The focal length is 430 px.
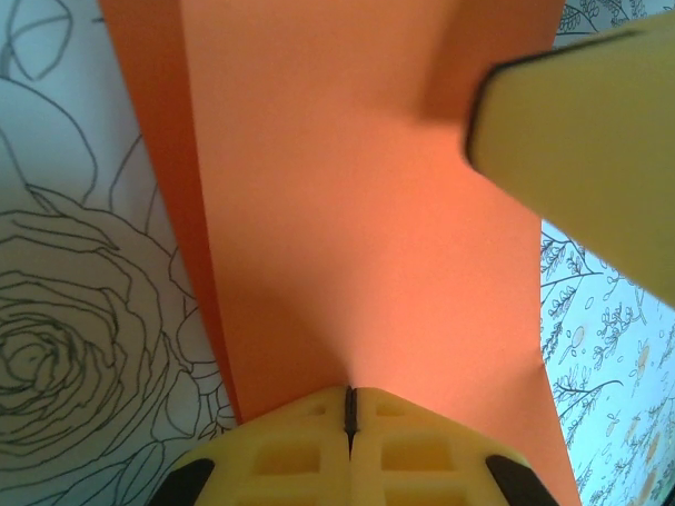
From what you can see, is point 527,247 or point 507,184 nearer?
point 507,184

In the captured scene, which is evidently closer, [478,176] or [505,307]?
[478,176]

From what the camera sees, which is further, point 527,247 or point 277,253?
point 527,247

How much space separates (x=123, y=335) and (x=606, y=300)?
0.595ft

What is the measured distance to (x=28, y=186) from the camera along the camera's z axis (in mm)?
52

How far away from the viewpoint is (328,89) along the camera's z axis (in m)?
0.07

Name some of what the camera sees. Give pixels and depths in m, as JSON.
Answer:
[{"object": "paper", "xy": [358, 206], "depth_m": 0.083}]

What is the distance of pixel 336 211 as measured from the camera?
8.0cm

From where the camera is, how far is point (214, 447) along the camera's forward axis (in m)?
0.07

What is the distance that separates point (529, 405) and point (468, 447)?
9.9 cm

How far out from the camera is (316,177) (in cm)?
7.6

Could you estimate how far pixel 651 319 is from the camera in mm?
220

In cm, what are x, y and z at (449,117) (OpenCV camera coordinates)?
(2.4, -2.9, 9.3)

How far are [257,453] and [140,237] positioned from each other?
3.8 centimetres

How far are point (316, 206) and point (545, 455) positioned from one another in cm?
15.0

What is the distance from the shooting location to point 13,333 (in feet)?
0.18

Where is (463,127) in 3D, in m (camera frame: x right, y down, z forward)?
(0.028, -0.028, 0.096)

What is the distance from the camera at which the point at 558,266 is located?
0.14 metres
